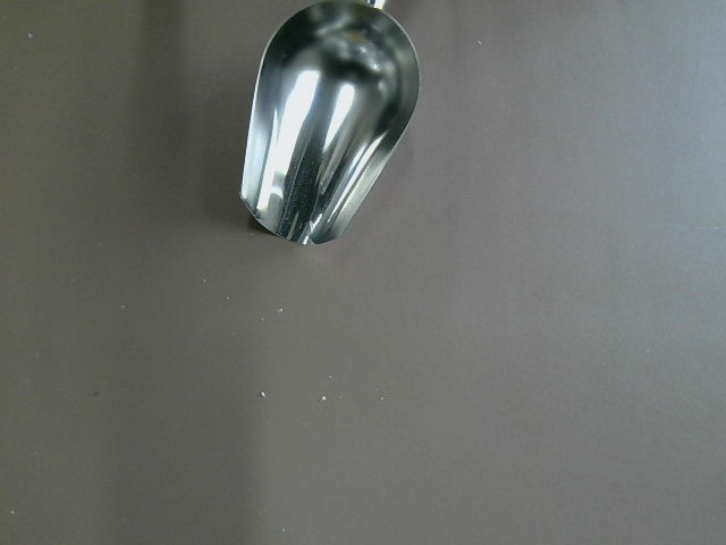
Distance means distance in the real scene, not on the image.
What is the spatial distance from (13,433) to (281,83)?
0.909 feet

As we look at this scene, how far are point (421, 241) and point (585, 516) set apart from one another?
8.35 inches

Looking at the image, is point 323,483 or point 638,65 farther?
point 638,65

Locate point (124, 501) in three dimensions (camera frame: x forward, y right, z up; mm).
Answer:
(331, -152, -146)

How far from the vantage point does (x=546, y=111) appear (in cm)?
36.1

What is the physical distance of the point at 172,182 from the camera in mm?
345

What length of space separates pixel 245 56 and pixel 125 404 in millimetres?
242

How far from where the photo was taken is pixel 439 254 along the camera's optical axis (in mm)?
352

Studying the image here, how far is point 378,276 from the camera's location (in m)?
0.348

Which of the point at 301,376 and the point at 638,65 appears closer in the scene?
the point at 301,376

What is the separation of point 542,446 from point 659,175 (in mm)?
203

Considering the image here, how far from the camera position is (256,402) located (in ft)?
1.114

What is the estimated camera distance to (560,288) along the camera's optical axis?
355 millimetres

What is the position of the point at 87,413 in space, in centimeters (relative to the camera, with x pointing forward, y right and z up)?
(33.3, -17.6, -9.1)

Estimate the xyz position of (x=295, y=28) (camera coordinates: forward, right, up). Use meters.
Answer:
(0.314, -0.041, 0.145)

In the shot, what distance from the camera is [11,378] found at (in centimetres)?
33.2

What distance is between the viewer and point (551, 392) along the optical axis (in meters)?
0.350

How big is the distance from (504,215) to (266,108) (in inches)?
6.70

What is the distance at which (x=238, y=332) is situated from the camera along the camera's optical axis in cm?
34.2

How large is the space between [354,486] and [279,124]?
0.235 metres
